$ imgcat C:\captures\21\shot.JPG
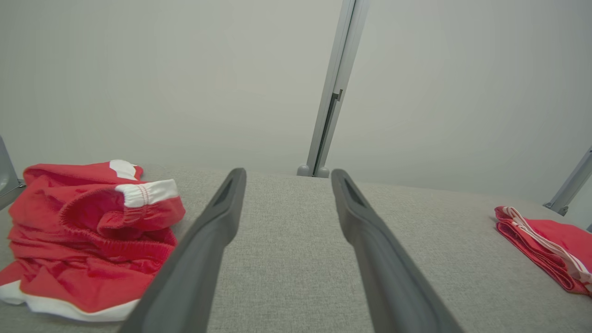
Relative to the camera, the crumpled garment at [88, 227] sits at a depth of 0.193 meters.
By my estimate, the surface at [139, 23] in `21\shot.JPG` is 0.564 meters from the camera.
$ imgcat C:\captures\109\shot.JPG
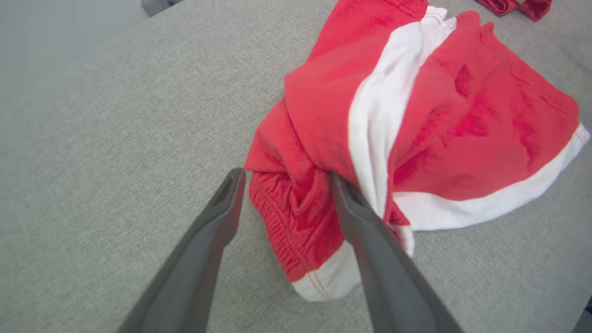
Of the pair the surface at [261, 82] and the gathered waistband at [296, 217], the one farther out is the surface at [261, 82].
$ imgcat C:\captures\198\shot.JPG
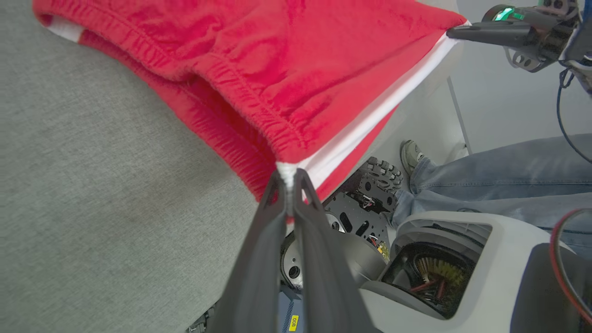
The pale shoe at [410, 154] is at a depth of 0.937 meters.
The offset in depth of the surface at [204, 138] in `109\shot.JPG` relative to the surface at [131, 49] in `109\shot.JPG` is -0.051 meters.
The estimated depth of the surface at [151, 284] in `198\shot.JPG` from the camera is 0.174 meters.
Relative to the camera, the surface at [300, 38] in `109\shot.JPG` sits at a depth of 0.221 meters.
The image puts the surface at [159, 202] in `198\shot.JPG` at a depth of 0.173 meters.
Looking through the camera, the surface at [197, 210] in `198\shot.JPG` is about 0.190 meters away.
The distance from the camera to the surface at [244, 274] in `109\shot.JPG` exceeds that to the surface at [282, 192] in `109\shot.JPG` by 0.023 meters.
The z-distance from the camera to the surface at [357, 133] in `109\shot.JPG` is 0.089 meters.
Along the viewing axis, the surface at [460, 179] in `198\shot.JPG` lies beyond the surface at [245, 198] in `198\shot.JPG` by 0.574 meters.
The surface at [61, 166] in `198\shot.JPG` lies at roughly 0.141 meters from the camera.
